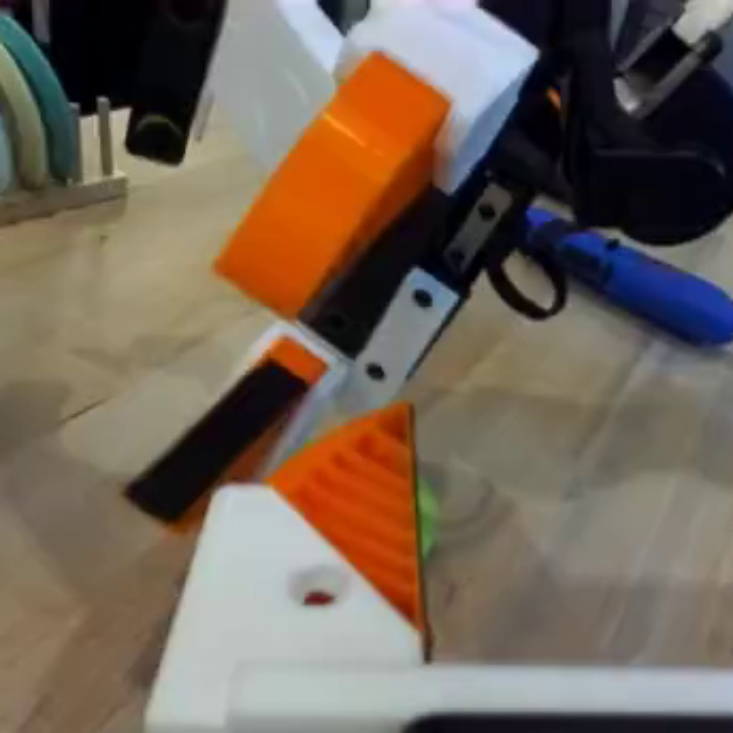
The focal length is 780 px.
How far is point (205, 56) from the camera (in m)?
0.309
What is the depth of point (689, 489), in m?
0.460
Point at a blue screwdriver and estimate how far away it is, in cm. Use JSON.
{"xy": [648, 288], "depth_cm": 60.3}
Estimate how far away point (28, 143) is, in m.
0.512
